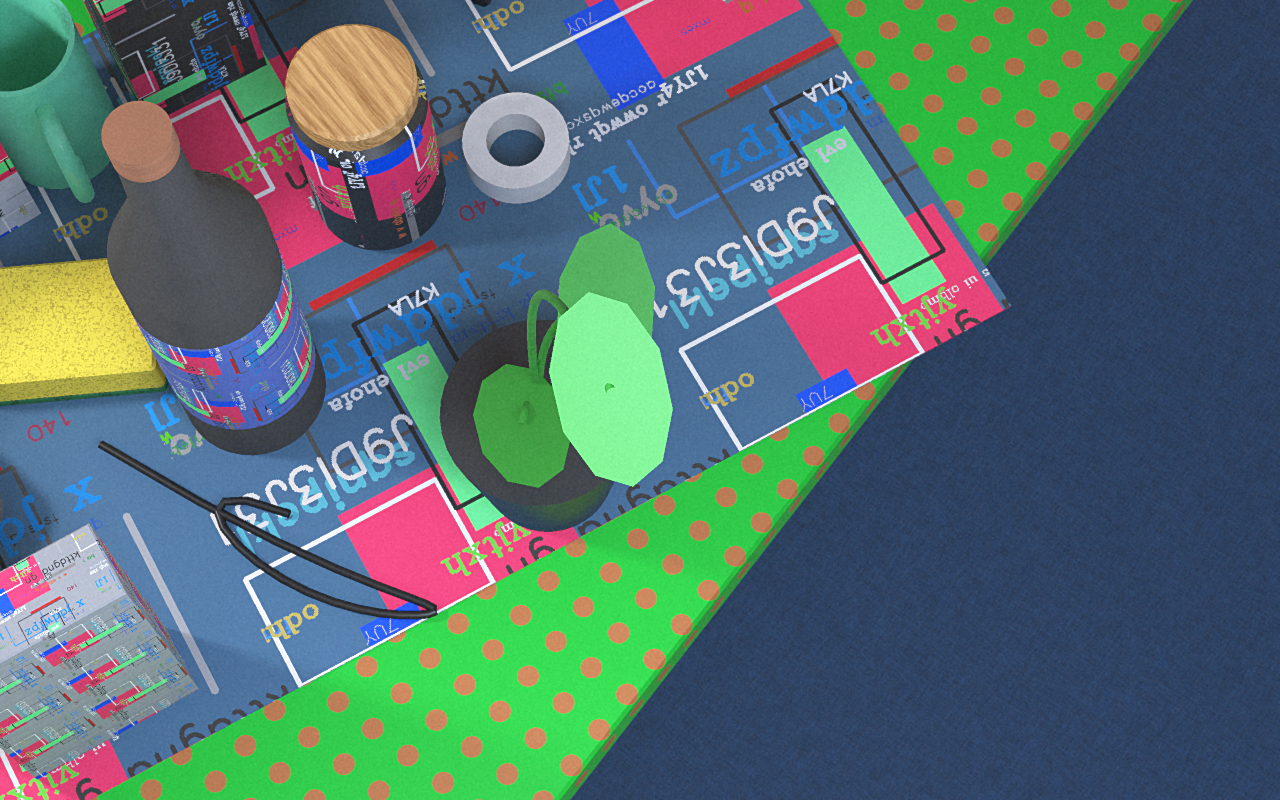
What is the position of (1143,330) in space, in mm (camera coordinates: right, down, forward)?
(450, -62, 2248)

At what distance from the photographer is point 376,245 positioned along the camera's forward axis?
1.352 m

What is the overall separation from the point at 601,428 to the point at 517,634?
0.363m

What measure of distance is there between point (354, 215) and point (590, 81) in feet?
0.548

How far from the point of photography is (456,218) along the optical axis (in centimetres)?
137.1

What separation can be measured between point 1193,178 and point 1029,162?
0.971 meters

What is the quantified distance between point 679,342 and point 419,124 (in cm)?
18.7

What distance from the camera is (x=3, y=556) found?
130.8 centimetres

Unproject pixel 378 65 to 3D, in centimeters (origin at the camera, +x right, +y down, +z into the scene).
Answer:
(-13.0, -16.7, 125.4)

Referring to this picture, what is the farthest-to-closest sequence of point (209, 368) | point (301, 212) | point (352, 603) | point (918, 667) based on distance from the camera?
point (918, 667)
point (301, 212)
point (352, 603)
point (209, 368)

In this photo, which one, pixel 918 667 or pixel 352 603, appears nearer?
pixel 352 603

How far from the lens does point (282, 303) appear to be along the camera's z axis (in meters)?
1.205

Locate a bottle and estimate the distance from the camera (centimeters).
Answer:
(209, 291), 114.2 centimeters

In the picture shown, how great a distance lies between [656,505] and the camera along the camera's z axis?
1311mm

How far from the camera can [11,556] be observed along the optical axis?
1.308 m

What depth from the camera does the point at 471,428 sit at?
4.049ft

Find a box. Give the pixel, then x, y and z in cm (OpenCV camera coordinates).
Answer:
(78, 654), at (-25.6, 11.6, 114.9)

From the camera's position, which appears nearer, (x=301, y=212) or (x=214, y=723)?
(x=214, y=723)

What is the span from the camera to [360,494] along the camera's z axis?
1316 mm
